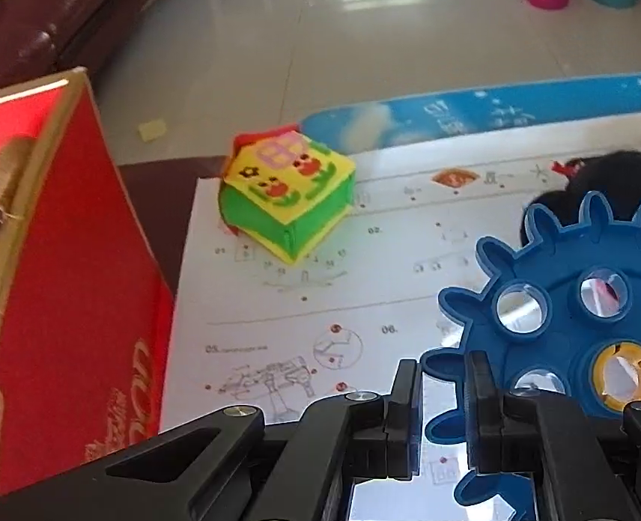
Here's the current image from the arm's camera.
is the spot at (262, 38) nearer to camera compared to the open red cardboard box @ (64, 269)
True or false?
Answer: false
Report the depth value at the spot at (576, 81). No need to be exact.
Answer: Roughly 58 centimetres.
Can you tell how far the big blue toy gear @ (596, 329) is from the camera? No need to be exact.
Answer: It's roughly 16 centimetres from the lens.
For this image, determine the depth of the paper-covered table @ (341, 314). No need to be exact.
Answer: The paper-covered table @ (341, 314) sits about 42 centimetres away.
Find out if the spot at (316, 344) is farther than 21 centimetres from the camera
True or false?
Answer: true
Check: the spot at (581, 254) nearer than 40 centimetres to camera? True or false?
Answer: true
